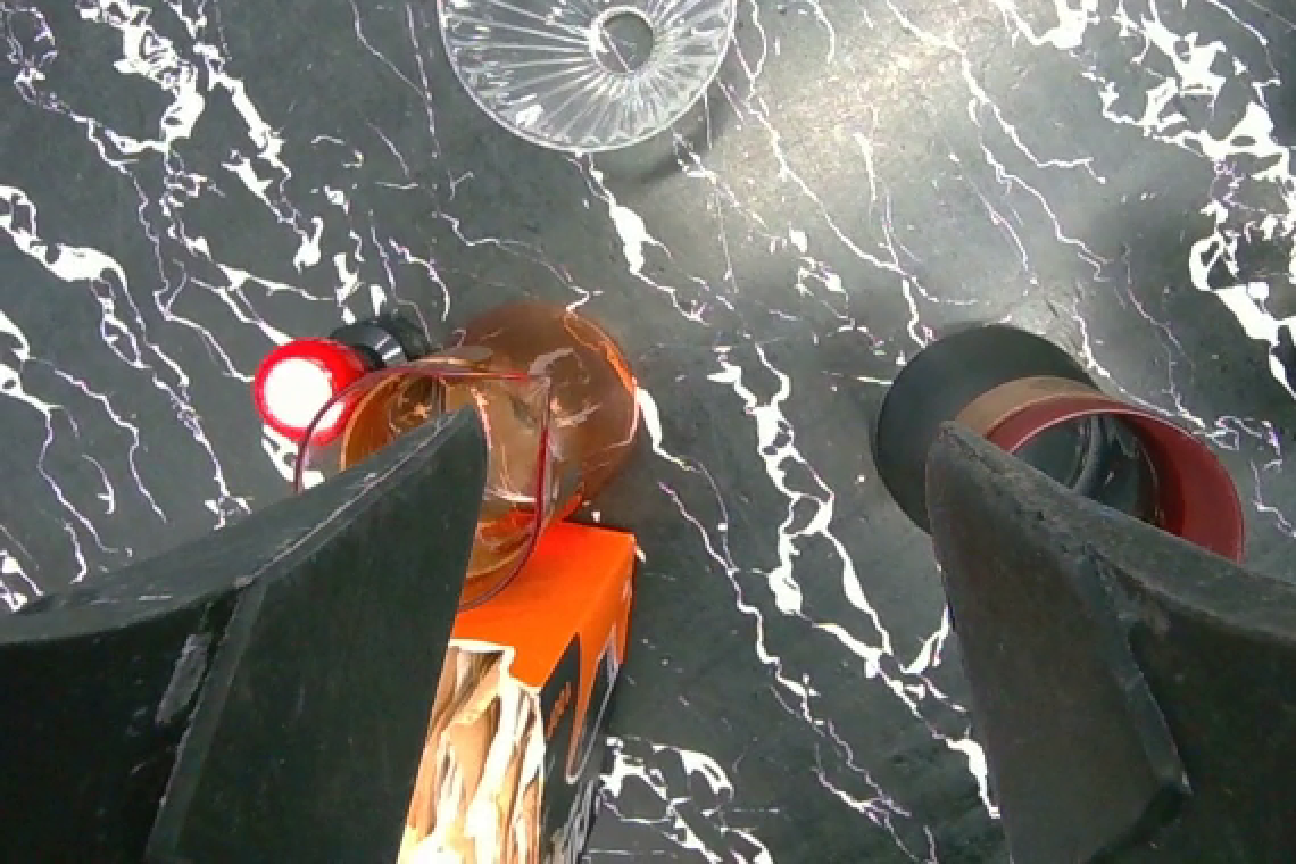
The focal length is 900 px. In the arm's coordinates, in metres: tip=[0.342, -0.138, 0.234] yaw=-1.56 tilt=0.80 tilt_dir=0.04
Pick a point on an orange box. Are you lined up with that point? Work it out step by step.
Orange box: pixel (512, 756)
Where the gripper would land if it went straight down: (726, 331)
Error right in the image ≈ -0.057 m
Error up in the image ≈ -0.111 m
Image right, in the arm's axes = (cos(yaw), sin(yaw)) = (cos(-1.56), sin(-1.56)) = (0.011, -1.000)
Image up, in the arm's axes = (-sin(yaw), cos(yaw)) = (1.000, 0.011)
Move = error right × image right + error up × image up = -0.057 × (0.011, -1.000) + (-0.111) × (1.000, 0.011) = (-0.112, 0.056) m
Target = tip + move = (0.342, -0.138) + (-0.112, 0.056) = (0.230, -0.082) m
Distance to move = √((-0.112)² + 0.056²) = 0.125 m
Lined up (within 0.02 m)? 0.125 ≥ 0.02, so no
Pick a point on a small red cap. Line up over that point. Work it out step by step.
Small red cap: pixel (305, 374)
Where the gripper would land if it went straight down: (726, 331)
Error right in the image ≈ -0.141 m
Error up in the image ≈ -0.010 m
Image right, in the arm's axes = (cos(yaw), sin(yaw)) = (cos(-1.56), sin(-1.56)) = (0.011, -1.000)
Image up, in the arm's axes = (-sin(yaw), cos(yaw)) = (1.000, 0.011)
Move = error right × image right + error up × image up = -0.141 × (0.011, -1.000) + (-0.010) × (1.000, 0.011) = (-0.012, 0.141) m
Target = tip + move = (0.342, -0.138) + (-0.012, 0.141) = (0.330, 0.003) m
Distance to move = √((-0.012)² + 0.141²) = 0.142 m
Lined up to begin with (within 0.02 m)? 0.142 ≥ 0.02, so no
